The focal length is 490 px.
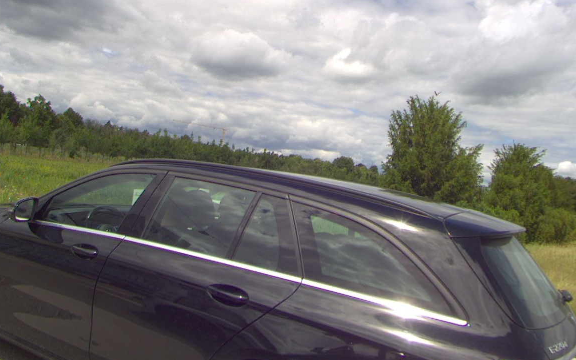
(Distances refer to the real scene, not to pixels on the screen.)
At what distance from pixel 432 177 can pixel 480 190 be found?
15.5 ft

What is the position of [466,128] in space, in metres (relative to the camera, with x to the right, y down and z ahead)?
(5.84, -1.64, 16.26)

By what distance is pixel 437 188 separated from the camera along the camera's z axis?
15.7 meters

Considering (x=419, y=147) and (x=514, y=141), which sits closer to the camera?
(x=419, y=147)

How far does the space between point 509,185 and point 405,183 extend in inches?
543

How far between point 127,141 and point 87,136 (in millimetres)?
7054

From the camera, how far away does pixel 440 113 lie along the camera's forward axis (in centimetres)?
1579

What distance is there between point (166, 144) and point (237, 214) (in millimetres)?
71811

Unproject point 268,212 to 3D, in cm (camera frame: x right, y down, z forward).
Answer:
(-10, 16, 255)

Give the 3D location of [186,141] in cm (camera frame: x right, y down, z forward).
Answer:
(-1588, -587, 7621)

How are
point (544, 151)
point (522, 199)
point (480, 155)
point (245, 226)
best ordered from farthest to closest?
point (544, 151), point (522, 199), point (480, 155), point (245, 226)

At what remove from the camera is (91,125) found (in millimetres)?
62493

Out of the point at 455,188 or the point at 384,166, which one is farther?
the point at 384,166

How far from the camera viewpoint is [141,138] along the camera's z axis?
3022 inches

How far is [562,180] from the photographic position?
157 feet

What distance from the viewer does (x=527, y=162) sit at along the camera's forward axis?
29.2 m

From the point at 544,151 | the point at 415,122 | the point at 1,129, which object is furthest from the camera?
the point at 1,129

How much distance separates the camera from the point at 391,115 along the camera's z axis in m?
16.5

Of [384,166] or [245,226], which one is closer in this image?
[245,226]

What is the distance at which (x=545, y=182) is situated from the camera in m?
35.3

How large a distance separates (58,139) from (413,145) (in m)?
60.5

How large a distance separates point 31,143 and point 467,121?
60536mm

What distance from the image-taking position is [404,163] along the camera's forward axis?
15587mm
